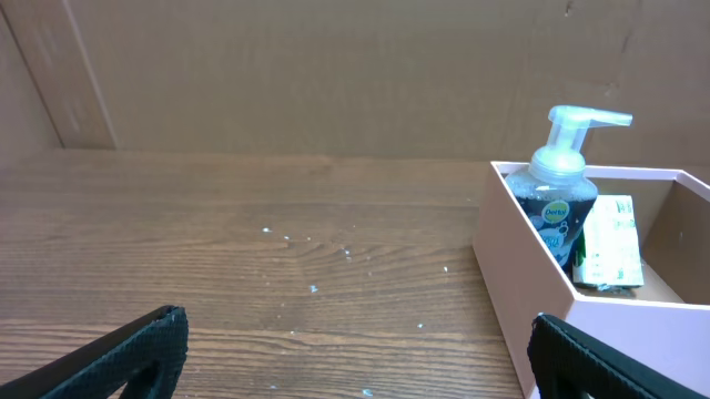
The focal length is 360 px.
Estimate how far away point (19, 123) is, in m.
0.57
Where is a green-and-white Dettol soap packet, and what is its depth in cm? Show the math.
Location: (607, 262)
Edges: (607, 195), (607, 284)
Apparent span = 284 - 195 = 89 px
Actual span ≈ 8.4 cm
Distance = focal length · actual span / apparent span = 360 · 8.4 / 89 = 34.0 cm
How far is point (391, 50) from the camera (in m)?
0.53
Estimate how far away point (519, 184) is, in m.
0.32
